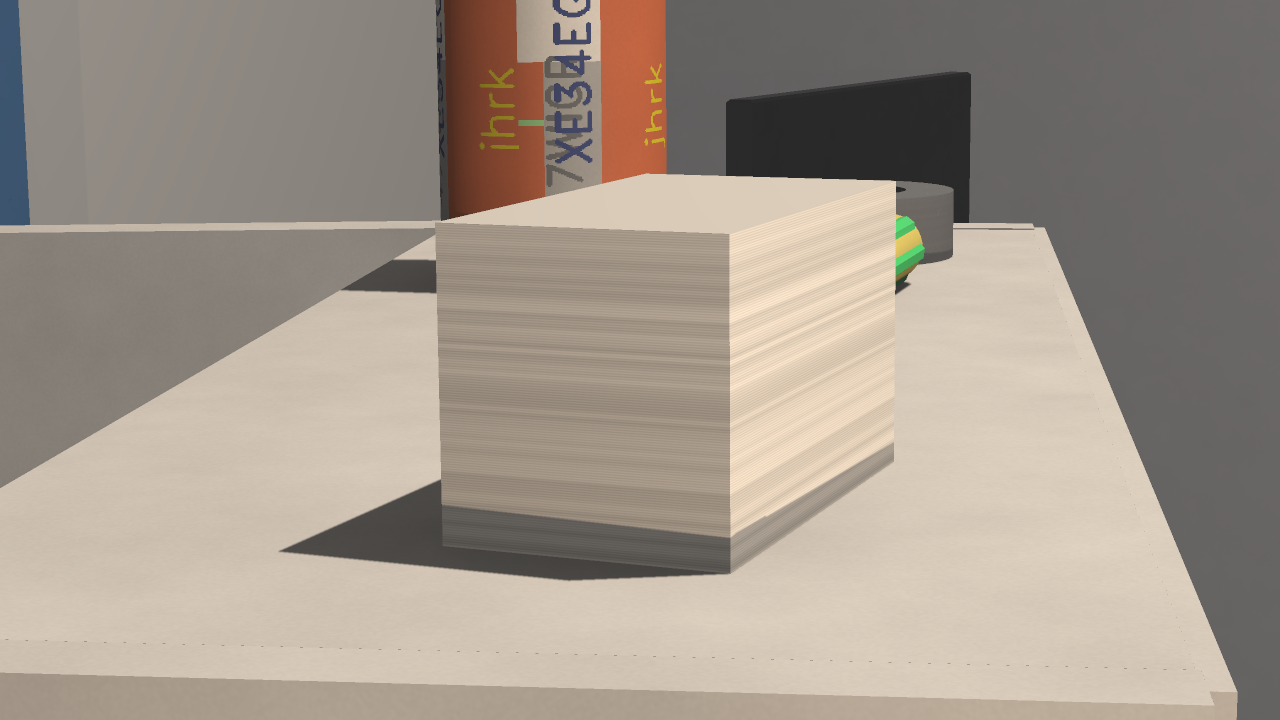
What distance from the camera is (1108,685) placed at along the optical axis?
0.288 meters

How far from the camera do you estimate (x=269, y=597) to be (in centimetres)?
33.3

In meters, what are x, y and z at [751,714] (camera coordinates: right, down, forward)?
(0.013, 0.042, 0.287)

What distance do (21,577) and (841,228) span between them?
0.137m

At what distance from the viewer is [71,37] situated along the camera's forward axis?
3195 mm

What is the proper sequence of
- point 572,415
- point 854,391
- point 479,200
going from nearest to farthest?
point 572,415 < point 854,391 < point 479,200

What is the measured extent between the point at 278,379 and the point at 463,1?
152 millimetres

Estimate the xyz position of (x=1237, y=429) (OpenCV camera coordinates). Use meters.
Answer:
(0.882, 0.103, 3.535)

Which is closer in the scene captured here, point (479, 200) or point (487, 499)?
point (487, 499)

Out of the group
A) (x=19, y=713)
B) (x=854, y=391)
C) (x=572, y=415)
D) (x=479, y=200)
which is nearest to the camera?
(x=19, y=713)

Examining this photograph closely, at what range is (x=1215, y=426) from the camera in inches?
139.88

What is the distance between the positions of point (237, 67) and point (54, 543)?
3178mm

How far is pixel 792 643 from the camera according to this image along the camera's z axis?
0.309 meters

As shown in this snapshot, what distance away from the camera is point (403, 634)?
1.031 feet

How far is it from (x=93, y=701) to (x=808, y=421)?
12.5cm

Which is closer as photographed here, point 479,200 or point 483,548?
point 483,548

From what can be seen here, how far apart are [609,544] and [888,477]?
72mm

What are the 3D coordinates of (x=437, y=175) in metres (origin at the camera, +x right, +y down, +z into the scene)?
(-0.329, -0.300, 3.892)

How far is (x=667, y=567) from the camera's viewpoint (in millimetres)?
347

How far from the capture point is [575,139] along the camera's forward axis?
61.5cm

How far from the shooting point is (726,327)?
1.106ft

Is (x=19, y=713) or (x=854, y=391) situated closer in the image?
(x=19, y=713)

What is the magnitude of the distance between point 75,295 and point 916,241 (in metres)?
0.302
